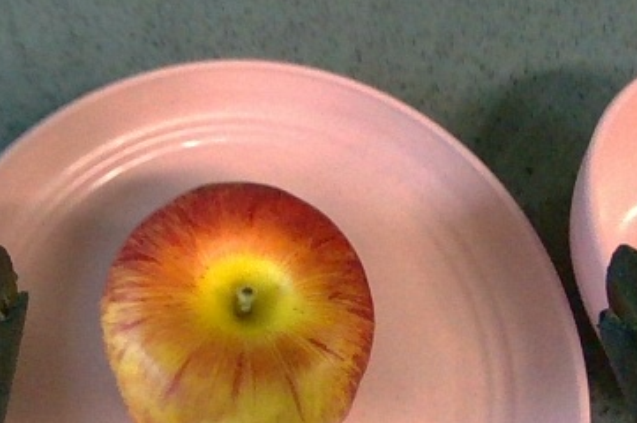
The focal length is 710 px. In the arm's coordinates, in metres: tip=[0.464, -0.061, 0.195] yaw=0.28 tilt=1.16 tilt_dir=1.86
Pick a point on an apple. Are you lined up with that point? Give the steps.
Apple: at (239, 305)
Spot straight below the gripper: (267, 385)
Gap right in the image ≈ -0.007 m
Gap up in the image ≈ 0.019 m
Image right, in the arm's axes = (cos(yaw), sin(yaw)) = (cos(0.28), sin(0.28)) = (0.961, 0.276)
Image up, in the arm's axes = (-sin(yaw), cos(yaw)) = (-0.276, 0.961)
Move = gap right * image right + gap up * image up = -0.007 * (0.961, 0.276) + 0.019 * (-0.276, 0.961) = (-0.012, 0.016) m
Target = tip + move = (0.464, -0.061) + (-0.012, 0.016) = (0.452, -0.045) m
Distance to move = sqrt((-0.012)^2 + 0.016^2) = 0.02000 m
Lined up (within 0.02 m)? 0.02000 >= 0.02, so no
